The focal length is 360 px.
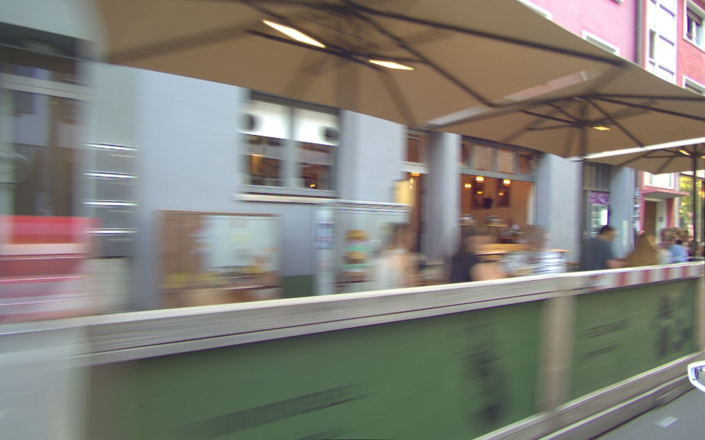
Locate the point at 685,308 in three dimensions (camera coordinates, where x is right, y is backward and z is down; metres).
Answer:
(3.28, -3.59, 0.82)

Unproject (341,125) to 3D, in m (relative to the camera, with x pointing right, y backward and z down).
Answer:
(-0.11, -2.86, -0.74)

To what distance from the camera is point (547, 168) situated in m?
9.01

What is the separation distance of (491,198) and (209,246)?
9.33m

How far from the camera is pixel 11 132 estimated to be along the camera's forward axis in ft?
14.8

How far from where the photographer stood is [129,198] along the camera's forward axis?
4469 millimetres

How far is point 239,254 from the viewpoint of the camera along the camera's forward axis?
4.83 meters

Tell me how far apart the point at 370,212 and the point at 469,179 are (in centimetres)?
774

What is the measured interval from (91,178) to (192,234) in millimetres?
1250

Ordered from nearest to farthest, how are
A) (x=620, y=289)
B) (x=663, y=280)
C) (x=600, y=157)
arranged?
(x=620, y=289), (x=663, y=280), (x=600, y=157)

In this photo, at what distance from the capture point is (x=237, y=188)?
5.20 metres

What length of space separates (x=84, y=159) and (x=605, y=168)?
13110 millimetres

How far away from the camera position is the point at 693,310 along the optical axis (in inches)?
144

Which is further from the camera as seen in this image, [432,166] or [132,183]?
[432,166]

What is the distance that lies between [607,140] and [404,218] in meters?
3.40

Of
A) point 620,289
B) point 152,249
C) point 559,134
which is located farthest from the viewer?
point 559,134

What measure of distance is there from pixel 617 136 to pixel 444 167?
2.81 metres

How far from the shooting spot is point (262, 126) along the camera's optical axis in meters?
5.60

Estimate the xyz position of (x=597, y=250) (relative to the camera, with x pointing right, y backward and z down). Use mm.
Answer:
(3312, -4930, 362)

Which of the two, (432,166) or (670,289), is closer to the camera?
(670,289)

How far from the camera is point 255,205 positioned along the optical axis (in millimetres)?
5326

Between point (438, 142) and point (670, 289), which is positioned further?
point (438, 142)

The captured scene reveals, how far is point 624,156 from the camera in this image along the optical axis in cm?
741
